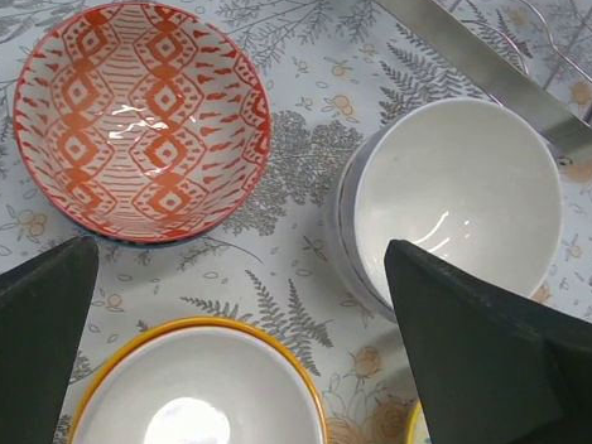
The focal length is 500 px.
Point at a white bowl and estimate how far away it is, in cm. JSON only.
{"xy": [451, 199], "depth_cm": 29.8}
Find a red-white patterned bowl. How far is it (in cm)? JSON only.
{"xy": [143, 124], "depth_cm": 27.4}
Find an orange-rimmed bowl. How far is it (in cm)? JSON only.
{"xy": [198, 405], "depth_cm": 26.2}
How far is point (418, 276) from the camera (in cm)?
12.3
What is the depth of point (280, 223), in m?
0.32
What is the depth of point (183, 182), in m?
0.27
